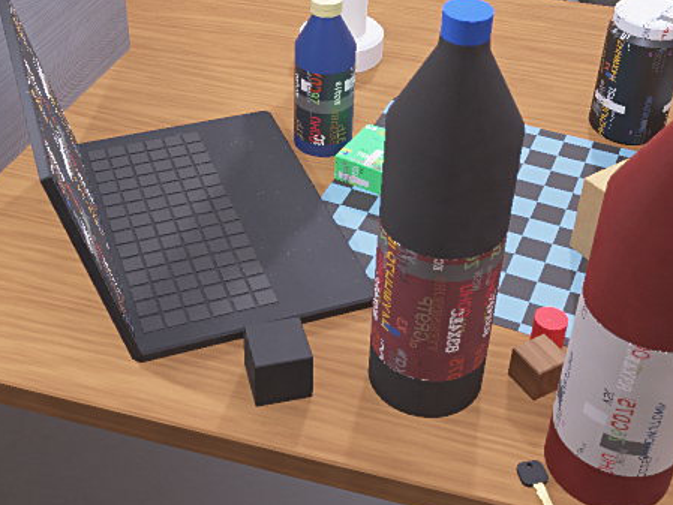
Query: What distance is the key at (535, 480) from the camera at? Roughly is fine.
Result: 711 mm
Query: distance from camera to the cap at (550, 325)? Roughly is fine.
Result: 795 mm
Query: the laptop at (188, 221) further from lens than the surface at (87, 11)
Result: No
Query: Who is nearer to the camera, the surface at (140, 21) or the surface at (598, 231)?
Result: The surface at (598, 231)
